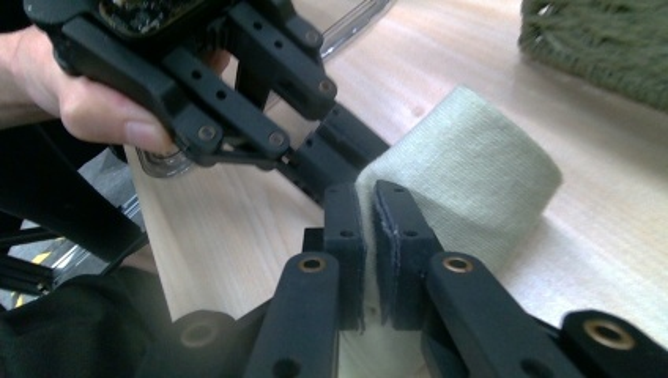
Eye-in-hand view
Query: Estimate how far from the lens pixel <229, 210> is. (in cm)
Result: Approximately 17.7 cm.
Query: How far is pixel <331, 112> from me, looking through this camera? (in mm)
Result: 134 mm or so.
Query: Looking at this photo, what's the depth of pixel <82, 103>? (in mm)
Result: It's about 108 mm away.
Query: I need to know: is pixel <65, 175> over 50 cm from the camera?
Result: no
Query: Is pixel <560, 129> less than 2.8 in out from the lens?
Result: no
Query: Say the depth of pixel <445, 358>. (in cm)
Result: Looks like 6.2 cm.
